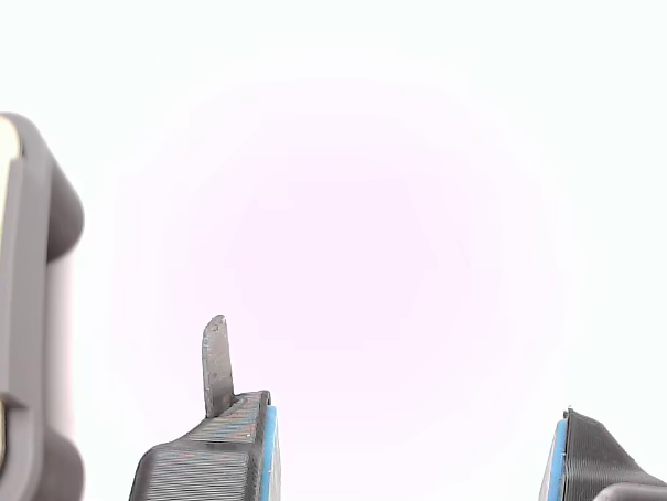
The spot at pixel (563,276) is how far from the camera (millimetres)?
291 mm.
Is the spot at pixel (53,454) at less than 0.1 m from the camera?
No.
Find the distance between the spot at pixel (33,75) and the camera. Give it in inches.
13.8 in.
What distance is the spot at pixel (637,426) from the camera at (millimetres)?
258 mm.
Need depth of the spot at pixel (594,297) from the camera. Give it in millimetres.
286 mm.
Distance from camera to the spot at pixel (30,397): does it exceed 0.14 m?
Yes.
